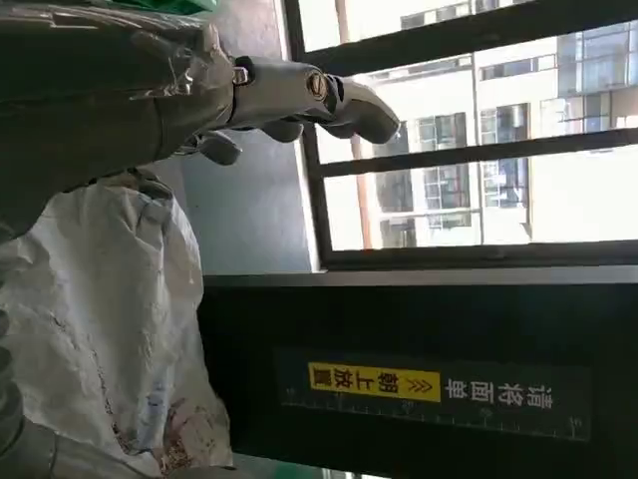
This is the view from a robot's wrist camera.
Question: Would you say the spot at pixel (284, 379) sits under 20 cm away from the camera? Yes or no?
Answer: No

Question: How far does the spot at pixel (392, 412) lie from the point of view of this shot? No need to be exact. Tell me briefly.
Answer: 29 cm, roughly.

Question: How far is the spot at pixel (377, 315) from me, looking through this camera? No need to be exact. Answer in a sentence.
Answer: That's 28 cm.

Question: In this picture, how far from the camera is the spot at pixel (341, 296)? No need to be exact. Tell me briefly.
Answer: Estimated at 29 cm.

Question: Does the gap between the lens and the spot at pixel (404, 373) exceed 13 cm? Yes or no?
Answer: Yes

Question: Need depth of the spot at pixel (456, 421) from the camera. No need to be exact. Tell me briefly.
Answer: Depth: 27 cm.

